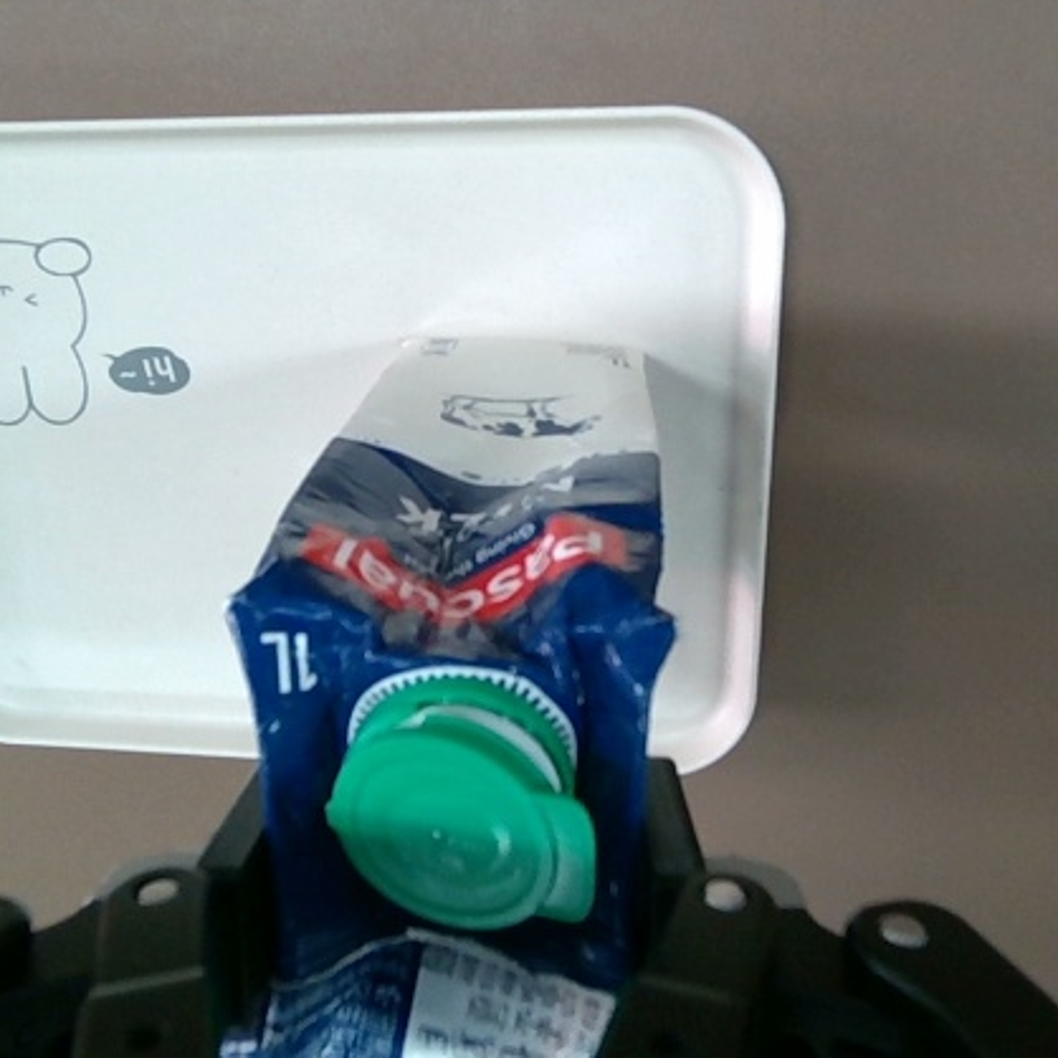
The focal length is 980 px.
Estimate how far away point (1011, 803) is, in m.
0.341
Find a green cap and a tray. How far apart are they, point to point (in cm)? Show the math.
Green cap: pixel (451, 811), depth: about 11.4 cm
Tray: pixel (87, 444), depth: about 33.3 cm
Offset across the image: about 15.1 cm
Depth offset = 33.3 - 11.4 = 21.9 cm
Distance = sqrt(offset across the image^2 + depth offset^2) = sqrt(15.1^2 + 21.9^2) = 26.6 cm
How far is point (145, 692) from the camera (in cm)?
36.1
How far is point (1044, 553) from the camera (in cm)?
31.2
